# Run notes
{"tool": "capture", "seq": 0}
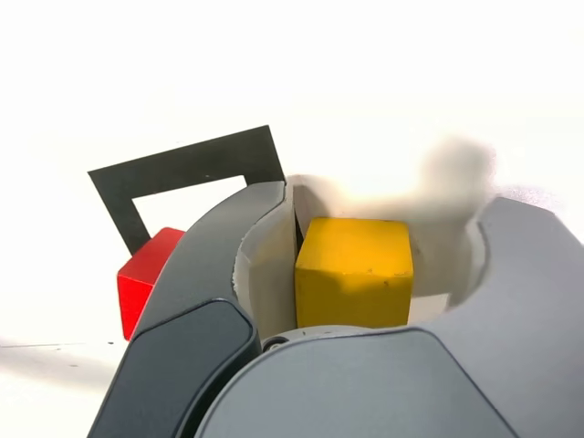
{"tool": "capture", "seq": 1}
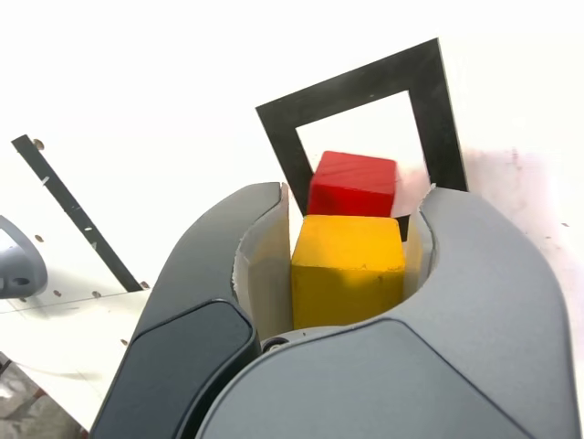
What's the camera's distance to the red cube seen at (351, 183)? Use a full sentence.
Relative to the camera, the red cube seen at (351, 183) sits at a depth of 17.2 centimeters.
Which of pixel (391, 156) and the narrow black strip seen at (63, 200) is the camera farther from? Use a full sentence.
Comparing how far pixel (391, 156) and the narrow black strip seen at (63, 200) are from the camera, the farther is the narrow black strip seen at (63, 200).
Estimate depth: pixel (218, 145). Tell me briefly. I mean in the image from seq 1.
In camera coordinates, pixel (218, 145) has a depth of 21.8 centimeters.
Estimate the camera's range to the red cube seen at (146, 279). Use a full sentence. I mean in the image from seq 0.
The red cube seen at (146, 279) is at a depth of 14.5 centimeters.
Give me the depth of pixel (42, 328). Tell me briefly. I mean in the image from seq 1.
The range from the camera to pixel (42, 328) is 40.0 centimeters.
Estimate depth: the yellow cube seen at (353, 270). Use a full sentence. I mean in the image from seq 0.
Seen from the camera, the yellow cube seen at (353, 270) lies at a depth of 12.1 centimeters.
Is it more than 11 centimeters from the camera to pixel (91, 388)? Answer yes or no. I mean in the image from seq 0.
Yes
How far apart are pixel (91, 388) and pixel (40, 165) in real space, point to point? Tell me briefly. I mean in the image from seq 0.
Between pixel (91, 388) and pixel (40, 165), the distance is 17.9 centimeters.
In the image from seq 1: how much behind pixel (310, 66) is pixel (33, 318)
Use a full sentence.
Pixel (33, 318) sits deeper in the scene than pixel (310, 66), by 21.1 centimeters.
